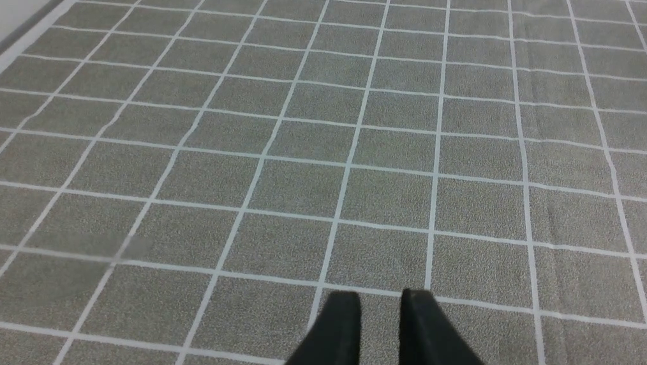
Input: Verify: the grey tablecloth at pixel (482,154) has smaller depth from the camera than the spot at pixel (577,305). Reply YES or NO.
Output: NO.
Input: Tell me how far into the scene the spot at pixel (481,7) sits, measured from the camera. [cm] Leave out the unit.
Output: 43.9
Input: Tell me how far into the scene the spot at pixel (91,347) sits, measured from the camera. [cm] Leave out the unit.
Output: 23.5
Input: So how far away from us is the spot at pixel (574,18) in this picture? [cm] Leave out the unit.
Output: 42.3
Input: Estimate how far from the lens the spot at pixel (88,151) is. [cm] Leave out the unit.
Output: 32.0
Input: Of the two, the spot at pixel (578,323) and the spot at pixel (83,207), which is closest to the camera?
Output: spot at pixel (578,323)
